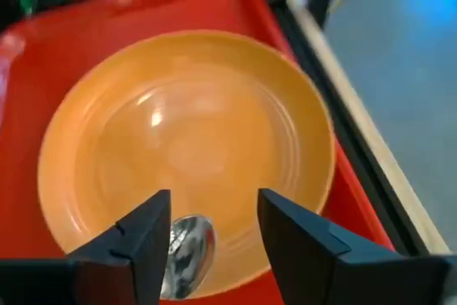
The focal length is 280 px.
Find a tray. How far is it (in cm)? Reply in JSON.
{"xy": [49, 49], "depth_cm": 36.0}
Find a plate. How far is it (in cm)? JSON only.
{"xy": [192, 118], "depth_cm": 27.5}
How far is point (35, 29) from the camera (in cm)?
37.0
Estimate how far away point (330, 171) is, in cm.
20.4
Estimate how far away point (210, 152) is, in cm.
25.4
